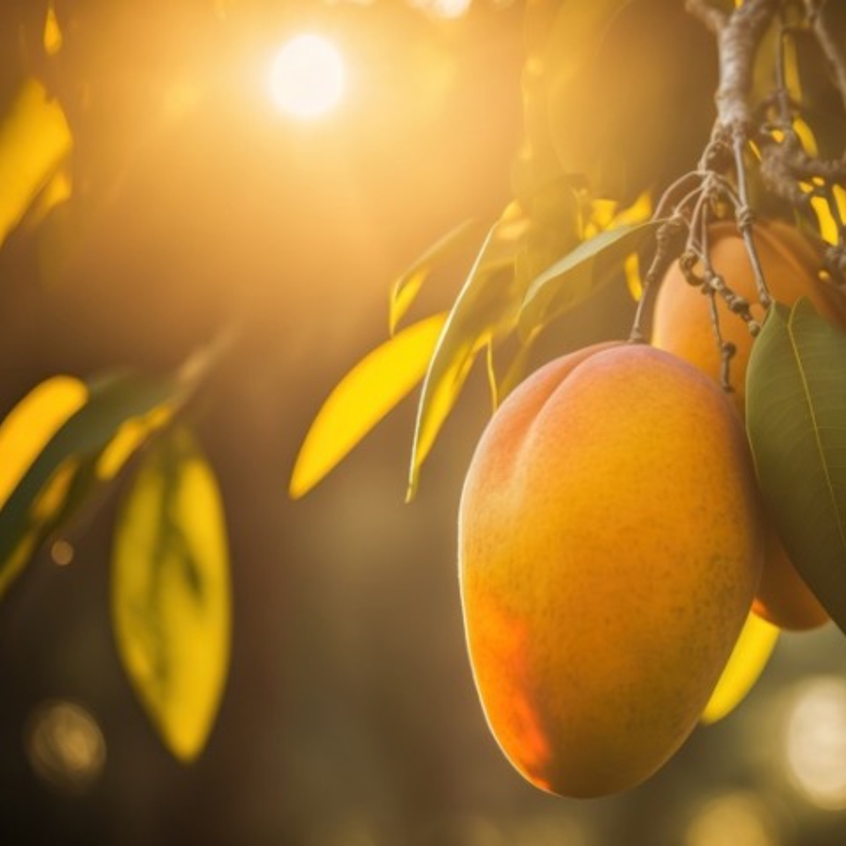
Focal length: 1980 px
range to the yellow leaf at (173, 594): 68.6cm
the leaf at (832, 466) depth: 49.3cm
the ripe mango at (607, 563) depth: 48.7cm
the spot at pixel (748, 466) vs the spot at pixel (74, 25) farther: the spot at pixel (74, 25)
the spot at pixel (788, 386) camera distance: 49.9cm
